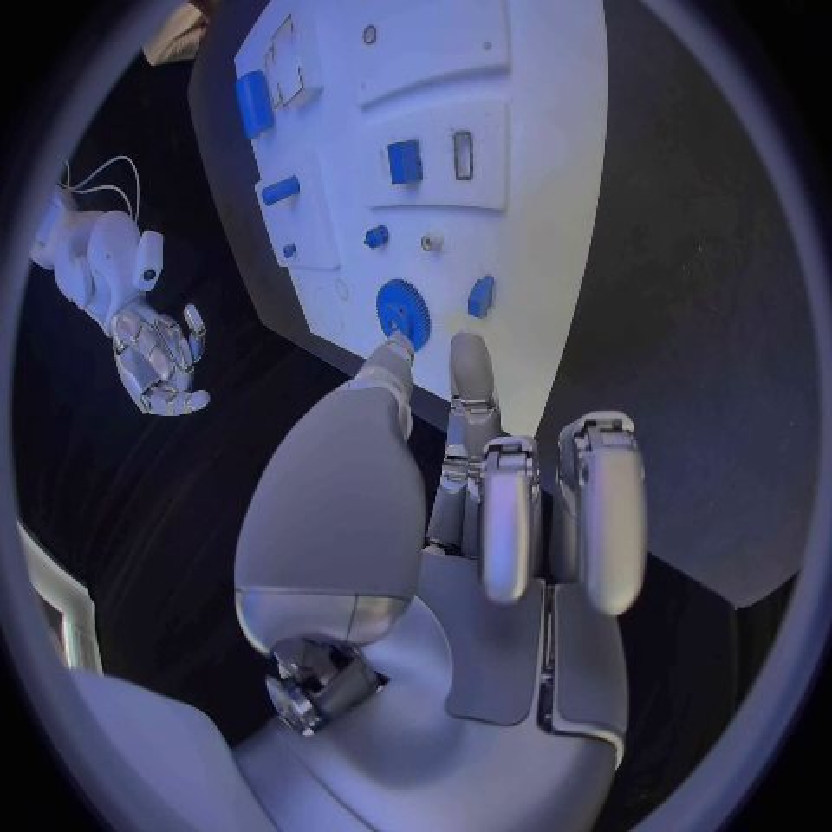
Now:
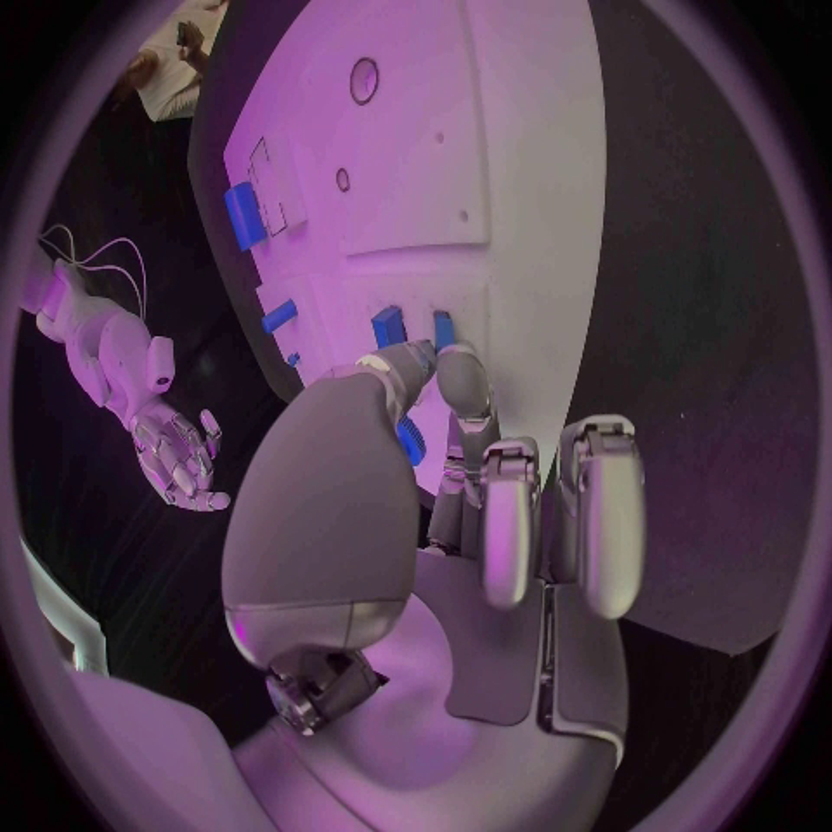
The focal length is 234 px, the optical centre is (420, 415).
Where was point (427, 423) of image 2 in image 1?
[435, 287]
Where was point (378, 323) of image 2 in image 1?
[395, 145]
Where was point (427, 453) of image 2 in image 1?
[432, 331]
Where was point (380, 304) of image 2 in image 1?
[397, 140]
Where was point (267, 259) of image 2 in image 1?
[272, 142]
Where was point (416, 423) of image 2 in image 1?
[423, 291]
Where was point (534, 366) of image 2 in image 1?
[558, 186]
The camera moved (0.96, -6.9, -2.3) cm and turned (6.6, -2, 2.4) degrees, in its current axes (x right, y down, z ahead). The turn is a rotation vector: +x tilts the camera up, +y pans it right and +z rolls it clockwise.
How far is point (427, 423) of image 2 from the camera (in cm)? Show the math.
Same point in image 1: (435, 287)
Lens distortion: too large to triangulate
Depth by eye ≈ 21.0 cm
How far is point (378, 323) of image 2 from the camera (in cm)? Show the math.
Same point in image 1: (395, 145)
Lens distortion: too large to triangulate
Depth by eye ≈ 13.9 cm
